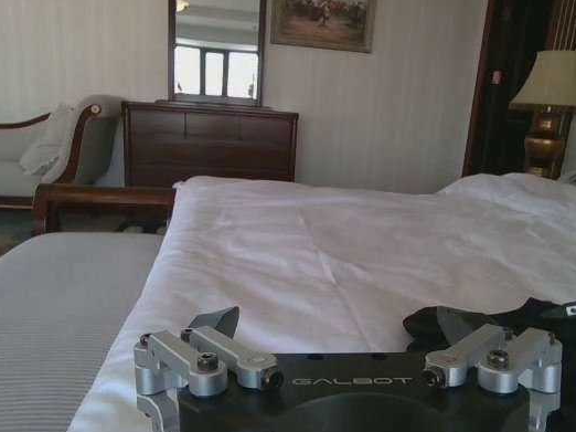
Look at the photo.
- Of the surface at (498,157) and the surface at (317,221), which has the smaller depth? Reply in plain English.
- In this photo, of the surface at (498,157) and the surface at (317,221), the one closer to the camera is the surface at (317,221).
- How far is the surface at (311,193) from where the picture was taken? Reply in plain English.
- The camera is separated from the surface at (311,193) by 1.42m.
- What is the distance between the surface at (537,11) and the surface at (317,221), measured point to point? Reply in plain English.
- The surface at (537,11) and the surface at (317,221) sit about 3.25m from each other.
